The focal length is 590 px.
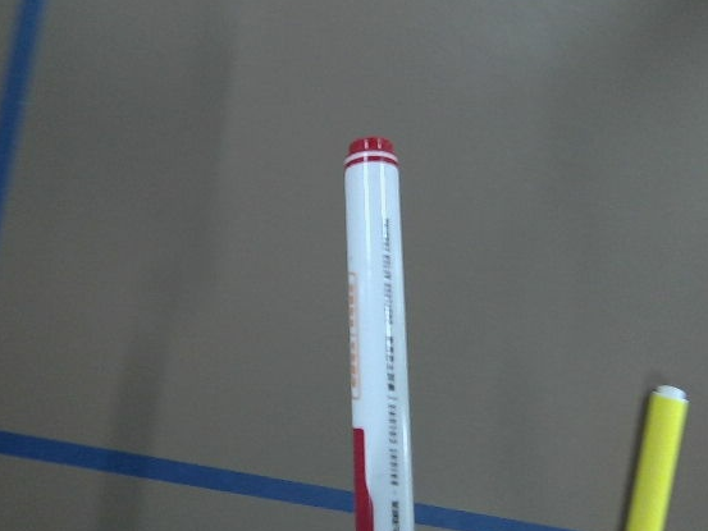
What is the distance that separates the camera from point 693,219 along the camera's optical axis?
0.328 m

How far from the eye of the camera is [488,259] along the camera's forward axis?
304 millimetres

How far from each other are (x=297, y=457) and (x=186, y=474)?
5.2 cm

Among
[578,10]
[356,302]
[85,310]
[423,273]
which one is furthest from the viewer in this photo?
[578,10]

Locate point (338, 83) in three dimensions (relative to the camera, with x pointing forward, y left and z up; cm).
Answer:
(29.2, 0.8, 8.9)

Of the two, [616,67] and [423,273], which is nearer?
[423,273]

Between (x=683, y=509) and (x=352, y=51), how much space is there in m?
0.297

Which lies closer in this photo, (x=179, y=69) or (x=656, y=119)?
(x=179, y=69)

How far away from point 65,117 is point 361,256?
188 millimetres

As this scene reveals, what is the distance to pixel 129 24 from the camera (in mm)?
273

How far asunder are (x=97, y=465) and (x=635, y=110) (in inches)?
12.73

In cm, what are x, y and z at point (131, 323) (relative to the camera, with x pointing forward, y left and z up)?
(26.9, 10.2, -2.6)

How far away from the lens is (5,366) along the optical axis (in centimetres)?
25.8

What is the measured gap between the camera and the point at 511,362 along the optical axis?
0.304 m

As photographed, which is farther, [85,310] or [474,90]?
[474,90]

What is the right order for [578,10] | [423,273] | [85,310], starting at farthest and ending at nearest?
[578,10], [423,273], [85,310]

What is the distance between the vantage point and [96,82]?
0.885 feet

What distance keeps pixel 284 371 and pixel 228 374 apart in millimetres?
26

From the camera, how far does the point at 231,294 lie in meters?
0.278

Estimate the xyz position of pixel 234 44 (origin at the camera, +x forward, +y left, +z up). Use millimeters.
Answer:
(283, 57, 105)

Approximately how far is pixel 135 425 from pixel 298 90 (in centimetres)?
17.5

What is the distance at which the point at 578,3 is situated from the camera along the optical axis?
1.045 feet

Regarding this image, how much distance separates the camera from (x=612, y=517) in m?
0.311
